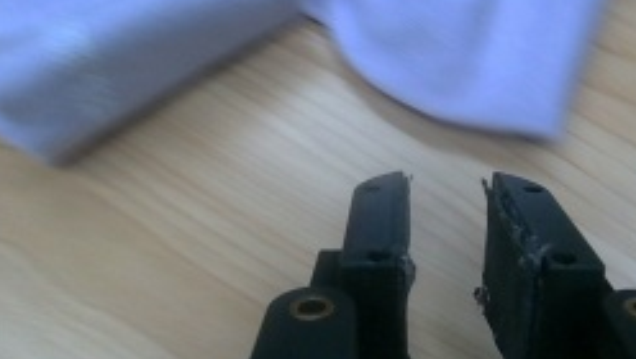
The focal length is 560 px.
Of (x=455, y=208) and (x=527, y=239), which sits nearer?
(x=527, y=239)

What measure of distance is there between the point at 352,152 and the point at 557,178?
5.6cm

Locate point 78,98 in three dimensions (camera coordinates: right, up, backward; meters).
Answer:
(-0.061, 0.021, -0.152)

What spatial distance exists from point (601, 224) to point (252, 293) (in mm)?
91

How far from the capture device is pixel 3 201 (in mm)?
155

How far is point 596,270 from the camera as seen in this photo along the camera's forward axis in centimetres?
6.8

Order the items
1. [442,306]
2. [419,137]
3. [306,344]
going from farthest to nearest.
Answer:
[419,137] → [442,306] → [306,344]

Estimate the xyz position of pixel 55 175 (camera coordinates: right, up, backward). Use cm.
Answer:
(-6.8, 0.1, -15.7)

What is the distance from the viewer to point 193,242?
145 millimetres

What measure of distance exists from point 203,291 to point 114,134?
2.07 inches

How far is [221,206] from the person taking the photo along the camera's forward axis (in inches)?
5.85

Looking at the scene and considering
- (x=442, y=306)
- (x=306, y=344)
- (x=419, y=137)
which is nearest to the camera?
(x=306, y=344)

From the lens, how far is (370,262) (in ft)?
0.244

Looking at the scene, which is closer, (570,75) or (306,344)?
(306,344)

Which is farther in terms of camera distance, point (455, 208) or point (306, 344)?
point (455, 208)

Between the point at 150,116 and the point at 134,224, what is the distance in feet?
0.105

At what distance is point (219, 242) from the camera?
0.473ft

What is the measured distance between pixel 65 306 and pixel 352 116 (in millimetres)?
86

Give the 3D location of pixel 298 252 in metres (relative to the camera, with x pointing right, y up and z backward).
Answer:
(-0.004, -0.018, -0.141)

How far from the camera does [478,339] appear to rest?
0.127m

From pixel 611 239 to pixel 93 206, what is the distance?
0.134 metres

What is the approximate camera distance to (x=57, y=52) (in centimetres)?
14.9

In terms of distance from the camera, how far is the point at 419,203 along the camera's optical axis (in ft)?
0.472
